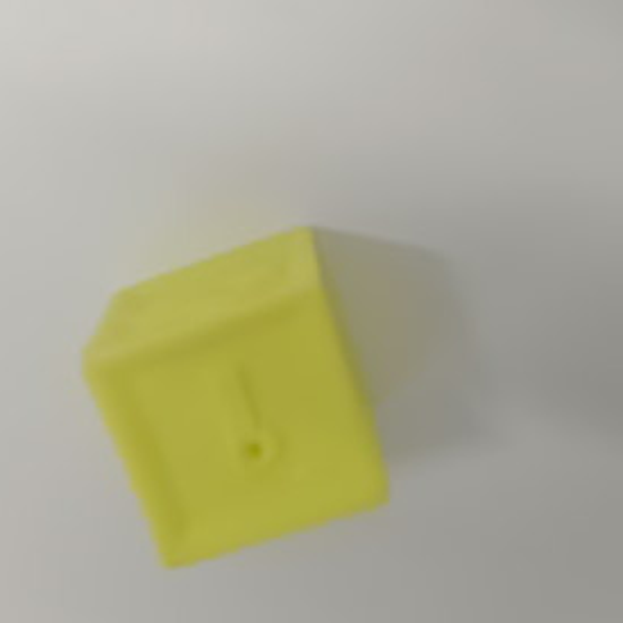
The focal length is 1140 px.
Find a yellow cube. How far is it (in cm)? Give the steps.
Position in the image: (216, 363)
Opposite edges: (117, 439), (351, 362)
Size in pixels = sqrt((351 - 117)**2 + (439 - 362)**2) = 246 px
Real size ~ 5.3 cm
Depth = focal length * real size / size in pixels = 1140 * 5.3 / 246 = 24.6 cm
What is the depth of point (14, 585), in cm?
31.1
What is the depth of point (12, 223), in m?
0.284
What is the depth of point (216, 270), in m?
0.274
